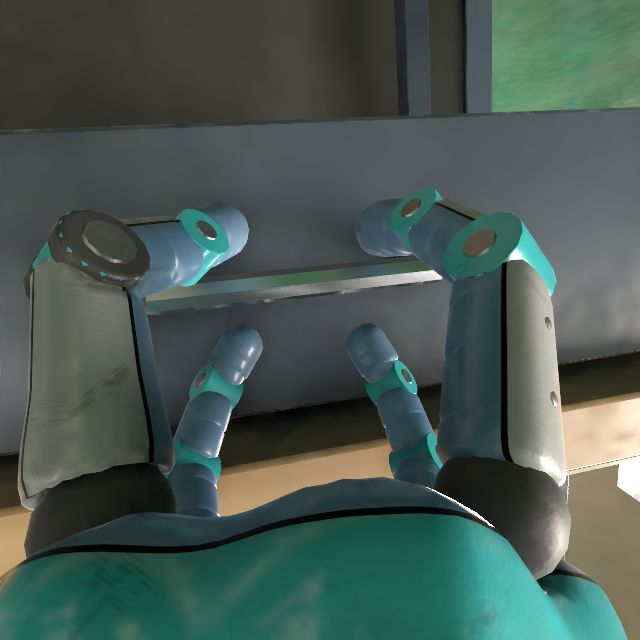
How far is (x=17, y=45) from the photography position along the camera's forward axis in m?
0.560

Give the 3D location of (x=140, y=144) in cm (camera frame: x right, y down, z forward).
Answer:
(-6.7, -6.6, 14.0)

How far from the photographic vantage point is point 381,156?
0.514ft

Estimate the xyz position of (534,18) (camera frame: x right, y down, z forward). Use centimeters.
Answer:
(73.6, -103.4, 127.7)

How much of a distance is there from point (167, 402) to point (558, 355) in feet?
0.629

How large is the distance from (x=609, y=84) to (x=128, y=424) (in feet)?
9.172

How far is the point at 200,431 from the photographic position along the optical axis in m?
0.116

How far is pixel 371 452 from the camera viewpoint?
14.9 cm

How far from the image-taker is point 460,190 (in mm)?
166

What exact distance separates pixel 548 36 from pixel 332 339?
1.859 meters

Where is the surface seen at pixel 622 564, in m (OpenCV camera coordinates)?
(1.966, 1.589, 2.420)

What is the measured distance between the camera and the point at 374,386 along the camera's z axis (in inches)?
5.21

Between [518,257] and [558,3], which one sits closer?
[518,257]

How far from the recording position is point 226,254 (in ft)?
0.321

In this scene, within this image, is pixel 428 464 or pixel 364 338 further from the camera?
pixel 364 338

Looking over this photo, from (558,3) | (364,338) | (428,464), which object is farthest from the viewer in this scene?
(558,3)

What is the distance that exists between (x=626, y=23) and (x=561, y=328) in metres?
1.894

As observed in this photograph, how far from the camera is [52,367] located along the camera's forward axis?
1.90 inches

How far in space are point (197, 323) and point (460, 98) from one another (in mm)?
751

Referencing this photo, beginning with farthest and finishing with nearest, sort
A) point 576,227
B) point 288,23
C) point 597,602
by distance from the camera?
point 288,23, point 576,227, point 597,602

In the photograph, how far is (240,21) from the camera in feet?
1.994

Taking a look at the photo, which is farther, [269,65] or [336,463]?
[269,65]

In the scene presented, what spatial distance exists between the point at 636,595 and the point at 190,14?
133.63 inches
